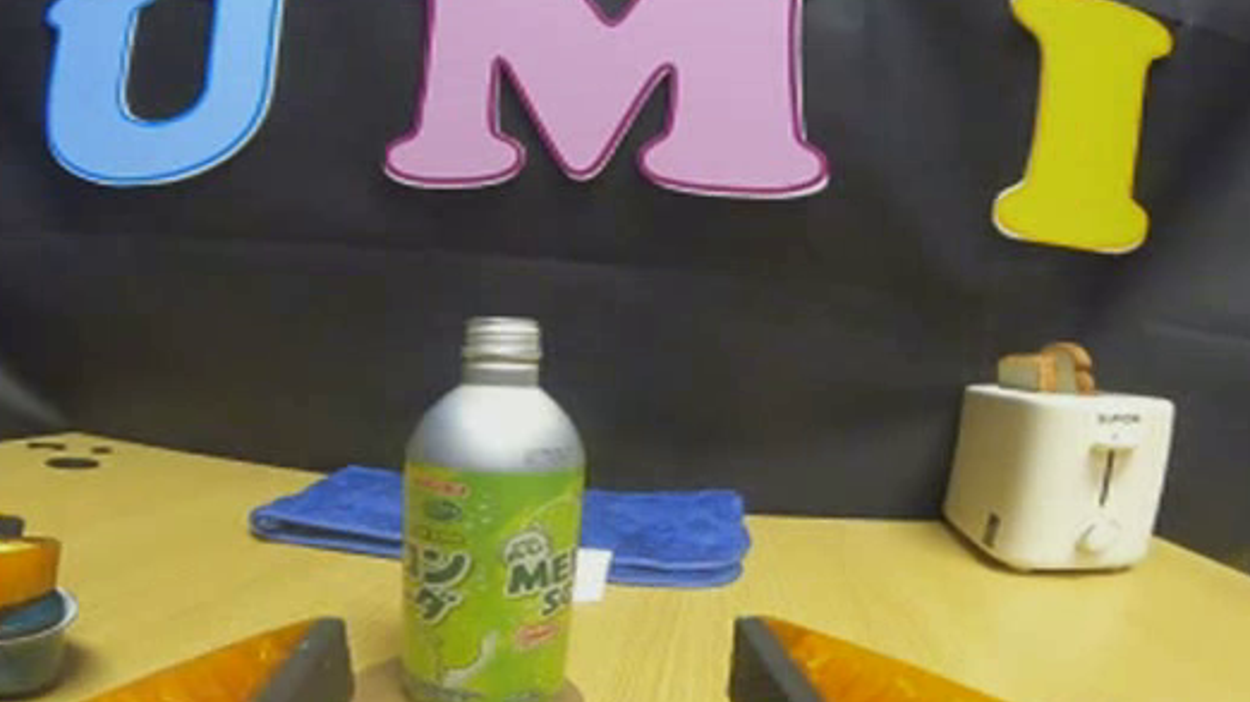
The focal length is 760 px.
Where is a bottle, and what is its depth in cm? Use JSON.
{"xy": [492, 537], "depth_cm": 25.0}
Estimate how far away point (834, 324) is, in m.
0.601
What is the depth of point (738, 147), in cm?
57.8
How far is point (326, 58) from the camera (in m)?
0.610
